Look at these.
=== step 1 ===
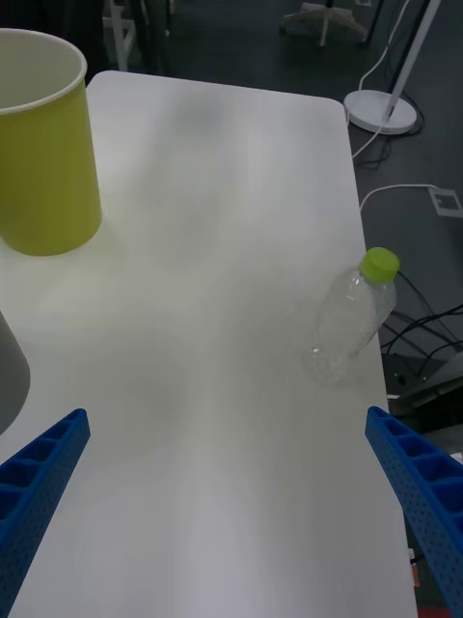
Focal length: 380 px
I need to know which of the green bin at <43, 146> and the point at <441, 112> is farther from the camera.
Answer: the point at <441, 112>
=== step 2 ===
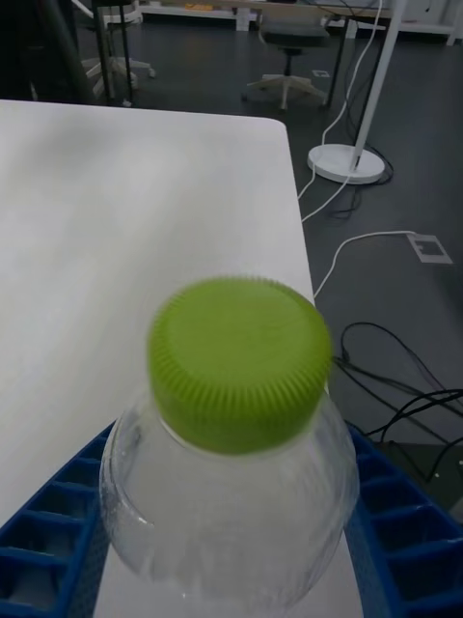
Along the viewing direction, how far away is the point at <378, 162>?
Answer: 2211 millimeters
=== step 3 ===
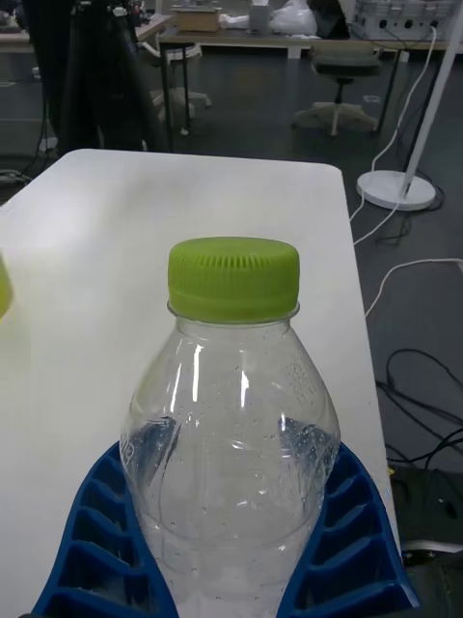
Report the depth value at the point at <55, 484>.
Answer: 314 millimeters
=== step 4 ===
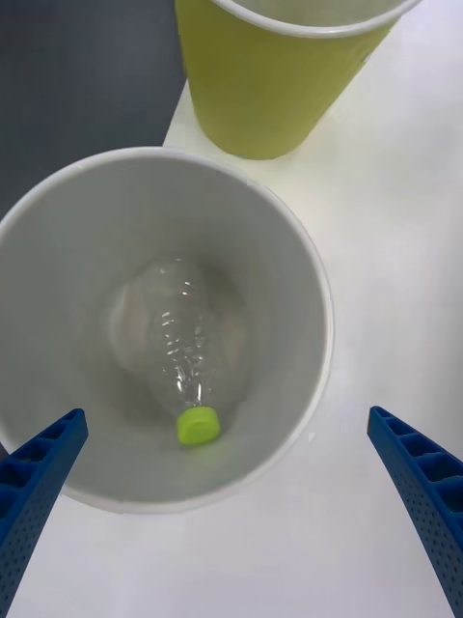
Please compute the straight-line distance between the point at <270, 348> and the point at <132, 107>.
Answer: 346 millimeters
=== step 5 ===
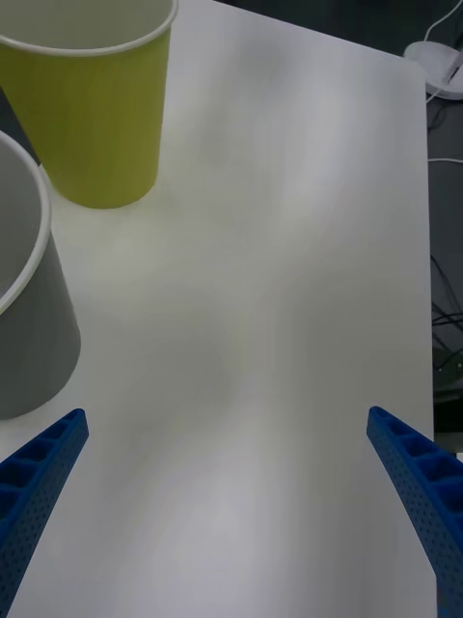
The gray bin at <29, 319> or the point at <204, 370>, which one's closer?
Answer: the gray bin at <29, 319>
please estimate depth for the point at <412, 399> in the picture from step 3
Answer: 1227 millimeters
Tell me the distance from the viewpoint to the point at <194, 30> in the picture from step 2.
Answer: 4991 millimeters
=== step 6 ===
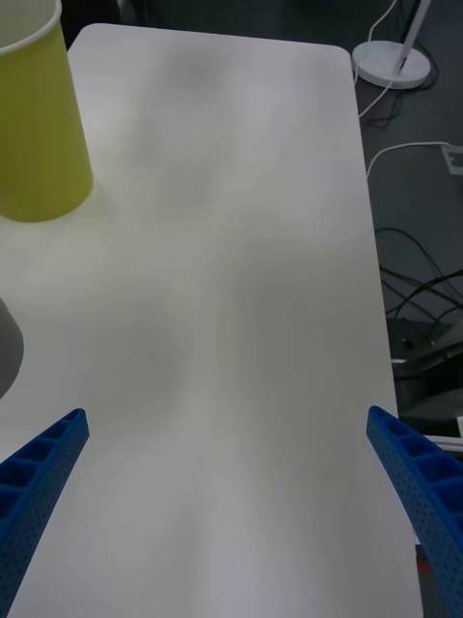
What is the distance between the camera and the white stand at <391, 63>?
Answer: 2139 millimeters
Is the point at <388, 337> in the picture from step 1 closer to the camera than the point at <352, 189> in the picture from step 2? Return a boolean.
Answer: true
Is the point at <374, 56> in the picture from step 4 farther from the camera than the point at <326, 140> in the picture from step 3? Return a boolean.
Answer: false
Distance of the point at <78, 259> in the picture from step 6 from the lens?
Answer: 517 millimeters
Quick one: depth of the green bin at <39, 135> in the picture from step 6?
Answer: 442 millimeters
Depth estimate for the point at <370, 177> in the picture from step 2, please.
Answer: 2092 millimeters
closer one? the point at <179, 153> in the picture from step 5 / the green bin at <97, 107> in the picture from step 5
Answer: the green bin at <97, 107> in the picture from step 5
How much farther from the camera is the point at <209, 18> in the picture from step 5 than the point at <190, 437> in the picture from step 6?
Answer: 363 millimeters
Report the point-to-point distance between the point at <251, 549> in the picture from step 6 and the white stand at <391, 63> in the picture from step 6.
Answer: 2583 millimeters
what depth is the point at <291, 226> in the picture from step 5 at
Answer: 568 millimeters
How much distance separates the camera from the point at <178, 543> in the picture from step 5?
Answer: 373 millimeters
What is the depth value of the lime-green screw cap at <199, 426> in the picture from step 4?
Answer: 298 millimeters
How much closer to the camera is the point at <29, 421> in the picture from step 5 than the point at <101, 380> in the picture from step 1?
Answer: 61 millimeters
